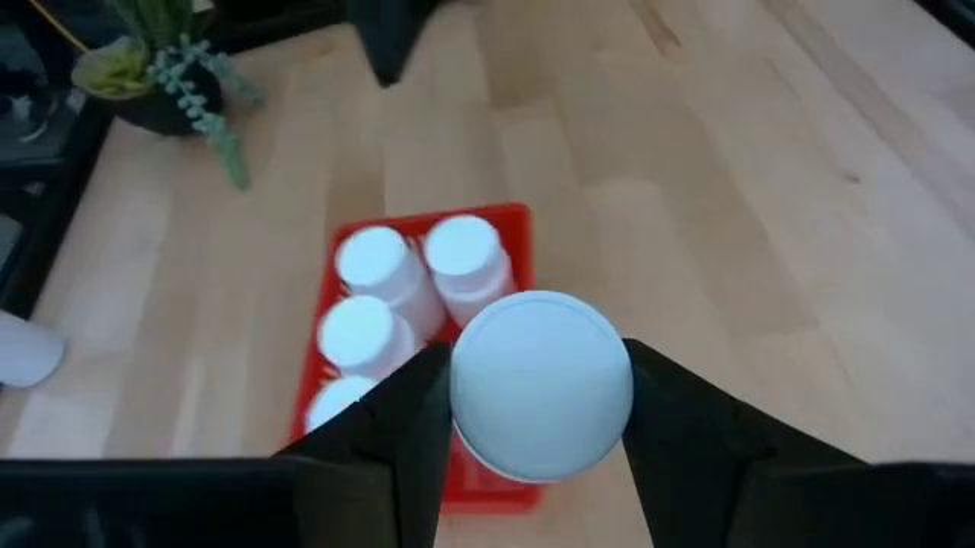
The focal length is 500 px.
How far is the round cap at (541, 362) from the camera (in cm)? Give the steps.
Real size ≈ 3.5 cm
Opposite edges: (541, 291), (541, 483)
Size in pixels = 483 − 291 = 192 px
Depth = focal length × real size / size in pixels = 500 × 3.5 / 192 = 9.1 cm
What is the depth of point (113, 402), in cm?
32.3
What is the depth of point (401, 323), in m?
0.23
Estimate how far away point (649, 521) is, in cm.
8.6
